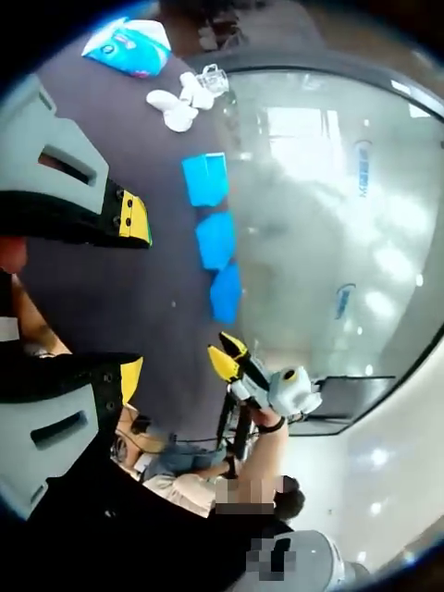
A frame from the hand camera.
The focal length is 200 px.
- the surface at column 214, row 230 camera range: 41.1 centimetres.
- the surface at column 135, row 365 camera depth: 9.1 centimetres.
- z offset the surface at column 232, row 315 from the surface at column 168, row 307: 25.9 centimetres.
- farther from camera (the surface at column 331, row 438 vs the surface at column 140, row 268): The surface at column 331, row 438.
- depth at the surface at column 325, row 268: 78.6 centimetres.
